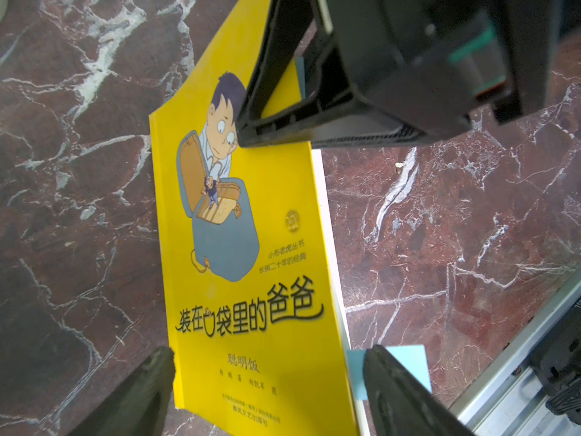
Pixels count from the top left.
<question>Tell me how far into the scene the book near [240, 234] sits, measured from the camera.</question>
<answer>12.7 cm</answer>
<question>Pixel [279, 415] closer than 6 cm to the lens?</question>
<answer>No</answer>
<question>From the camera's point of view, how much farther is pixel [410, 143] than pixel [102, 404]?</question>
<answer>3.7 cm</answer>
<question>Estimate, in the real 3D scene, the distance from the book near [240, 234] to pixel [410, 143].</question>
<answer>8.5 cm</answer>
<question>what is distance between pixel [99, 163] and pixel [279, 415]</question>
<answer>21.2 cm</answer>
